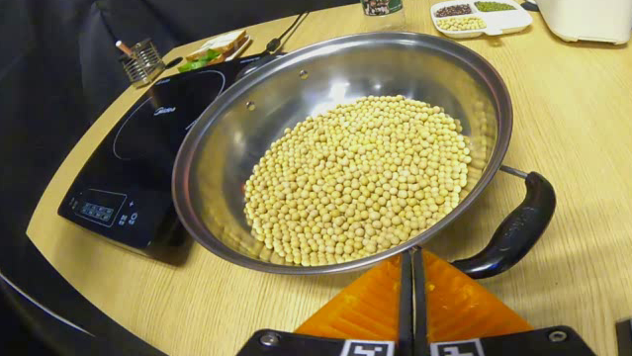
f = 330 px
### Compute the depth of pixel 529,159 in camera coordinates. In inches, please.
Approx. 8.1 inches

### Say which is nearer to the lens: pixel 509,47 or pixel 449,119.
Pixel 449,119

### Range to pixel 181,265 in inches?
Approx. 10.1 inches

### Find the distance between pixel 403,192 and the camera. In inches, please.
Approx. 8.6 inches

